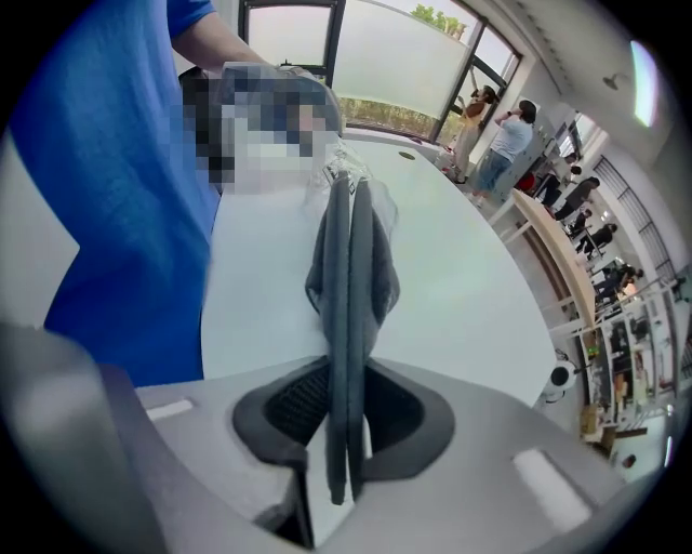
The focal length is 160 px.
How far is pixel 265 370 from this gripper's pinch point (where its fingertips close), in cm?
10.4

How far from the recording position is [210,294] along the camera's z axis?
0.175 m

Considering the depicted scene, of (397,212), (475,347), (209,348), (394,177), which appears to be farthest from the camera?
(394,177)

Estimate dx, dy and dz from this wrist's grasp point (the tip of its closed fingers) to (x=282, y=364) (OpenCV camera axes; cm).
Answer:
(-6.2, 4.3, 4.9)

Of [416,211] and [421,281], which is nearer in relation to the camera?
[421,281]

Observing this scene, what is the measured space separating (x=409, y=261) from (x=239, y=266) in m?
0.251

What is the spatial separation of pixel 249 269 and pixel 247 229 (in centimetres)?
7.6

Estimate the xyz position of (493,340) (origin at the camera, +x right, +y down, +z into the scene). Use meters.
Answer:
(0.239, 0.107, 0.203)

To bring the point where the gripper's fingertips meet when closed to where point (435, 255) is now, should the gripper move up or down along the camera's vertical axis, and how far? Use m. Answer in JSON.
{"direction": "up", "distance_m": 0.086}

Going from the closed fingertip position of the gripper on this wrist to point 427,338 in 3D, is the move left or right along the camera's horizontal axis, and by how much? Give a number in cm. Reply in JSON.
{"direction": "right", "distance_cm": 11.3}

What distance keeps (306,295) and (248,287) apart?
77 mm

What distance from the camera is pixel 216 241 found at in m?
0.212

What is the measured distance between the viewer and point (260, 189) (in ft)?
0.904

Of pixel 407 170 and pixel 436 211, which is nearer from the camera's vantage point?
pixel 436 211

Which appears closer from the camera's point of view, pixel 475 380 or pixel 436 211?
pixel 475 380

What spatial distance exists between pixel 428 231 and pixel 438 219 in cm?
5.9

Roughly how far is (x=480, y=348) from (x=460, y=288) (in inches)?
4.02

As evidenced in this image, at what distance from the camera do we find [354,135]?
5.360 ft

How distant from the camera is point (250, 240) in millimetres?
221

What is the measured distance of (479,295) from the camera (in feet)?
0.787

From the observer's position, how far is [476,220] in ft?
1.160

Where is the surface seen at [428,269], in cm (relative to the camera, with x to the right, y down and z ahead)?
(13.1, -0.8, 24.7)

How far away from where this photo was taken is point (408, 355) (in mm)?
182

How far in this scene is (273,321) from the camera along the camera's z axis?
17.5 cm

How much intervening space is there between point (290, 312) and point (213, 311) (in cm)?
10.0

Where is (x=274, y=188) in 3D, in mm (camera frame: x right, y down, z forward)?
(-143, -168, 281)

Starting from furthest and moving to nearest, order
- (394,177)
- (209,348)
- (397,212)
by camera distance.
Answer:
(394,177) → (397,212) → (209,348)
